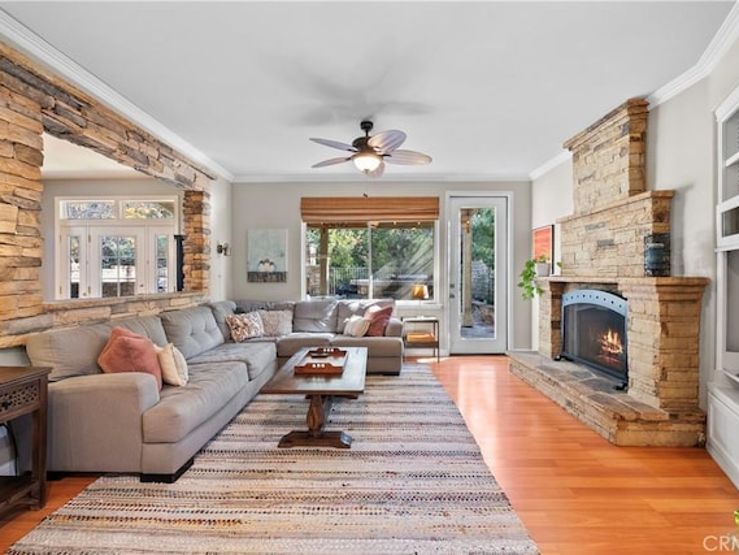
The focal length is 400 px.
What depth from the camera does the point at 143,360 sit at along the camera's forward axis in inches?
107

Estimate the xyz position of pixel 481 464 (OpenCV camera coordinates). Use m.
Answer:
(0.71, 1.19, 2.54)

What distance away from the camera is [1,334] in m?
2.29

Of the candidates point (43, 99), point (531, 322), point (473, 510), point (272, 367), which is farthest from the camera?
point (531, 322)

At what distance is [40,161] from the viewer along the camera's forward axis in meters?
2.58

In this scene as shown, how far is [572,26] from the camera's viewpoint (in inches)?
90.3

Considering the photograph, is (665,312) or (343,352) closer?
(665,312)

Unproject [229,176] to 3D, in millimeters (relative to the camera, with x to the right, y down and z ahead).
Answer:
(-2008, -1453, 5746)

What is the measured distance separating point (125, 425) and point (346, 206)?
13.7 feet

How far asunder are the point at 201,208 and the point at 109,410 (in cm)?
314

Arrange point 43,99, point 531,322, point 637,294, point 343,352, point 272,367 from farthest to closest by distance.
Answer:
1. point 531,322
2. point 272,367
3. point 343,352
4. point 637,294
5. point 43,99

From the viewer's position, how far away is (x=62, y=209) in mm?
6159

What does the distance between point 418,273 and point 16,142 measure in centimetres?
472

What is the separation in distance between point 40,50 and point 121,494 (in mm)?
2731

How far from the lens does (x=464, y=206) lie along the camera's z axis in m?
5.96

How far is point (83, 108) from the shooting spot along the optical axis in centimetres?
296

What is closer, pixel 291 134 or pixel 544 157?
pixel 291 134

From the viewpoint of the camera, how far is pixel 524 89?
3072 mm

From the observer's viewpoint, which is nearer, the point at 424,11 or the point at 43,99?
the point at 424,11

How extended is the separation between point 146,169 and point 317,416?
111 inches

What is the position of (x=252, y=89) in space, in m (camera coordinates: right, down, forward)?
(-0.89, -1.44, 3.06)

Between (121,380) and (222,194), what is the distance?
3.74 m

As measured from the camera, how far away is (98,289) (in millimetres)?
6172
